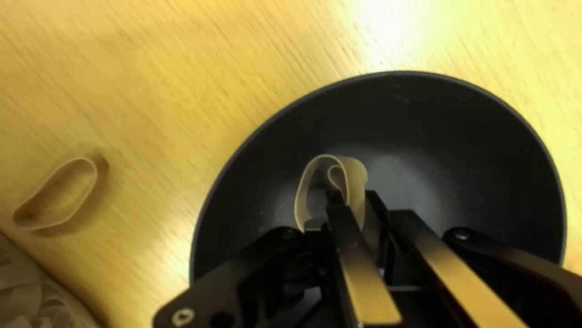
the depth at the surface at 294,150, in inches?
7.0
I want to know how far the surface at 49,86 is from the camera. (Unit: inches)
6.9
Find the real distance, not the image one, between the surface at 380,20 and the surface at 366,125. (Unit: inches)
2.3
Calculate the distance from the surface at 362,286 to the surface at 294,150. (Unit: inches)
4.0
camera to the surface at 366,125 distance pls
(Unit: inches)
7.1
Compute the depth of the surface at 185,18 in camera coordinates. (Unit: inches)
6.9
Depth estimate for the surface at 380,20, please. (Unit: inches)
7.3
